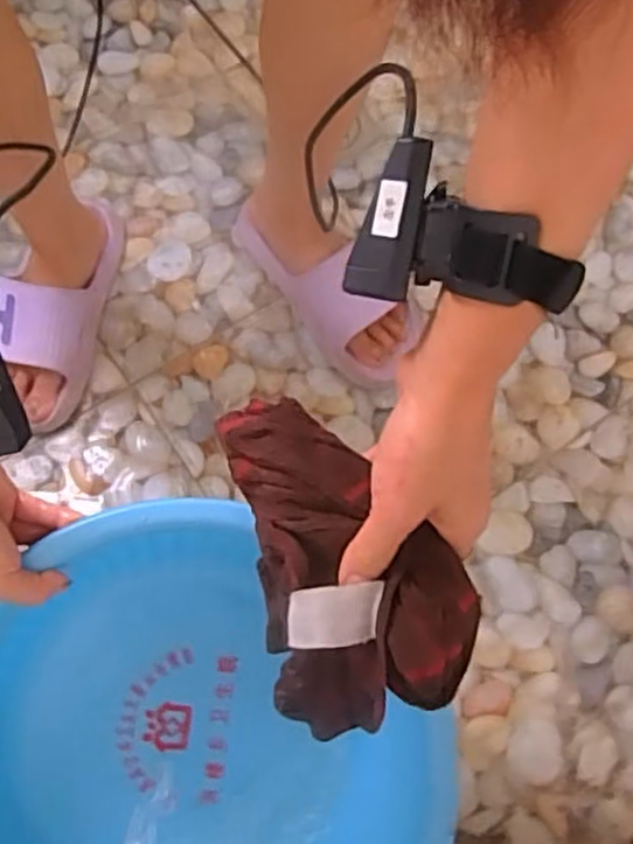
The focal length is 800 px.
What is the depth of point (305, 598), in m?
0.383
